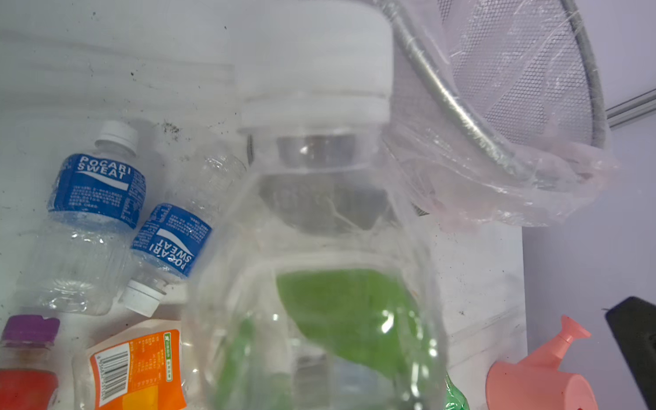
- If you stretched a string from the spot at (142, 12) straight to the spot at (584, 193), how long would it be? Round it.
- about 47 cm
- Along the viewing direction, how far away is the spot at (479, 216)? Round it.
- about 17 cm
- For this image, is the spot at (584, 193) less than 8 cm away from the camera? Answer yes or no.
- no
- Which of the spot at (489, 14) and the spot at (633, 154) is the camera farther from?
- the spot at (633, 154)
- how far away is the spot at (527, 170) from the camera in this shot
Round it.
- about 15 cm
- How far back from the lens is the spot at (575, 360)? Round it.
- about 56 cm
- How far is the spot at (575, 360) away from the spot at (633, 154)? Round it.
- about 40 cm
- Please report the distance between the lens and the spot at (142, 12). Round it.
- about 37 cm
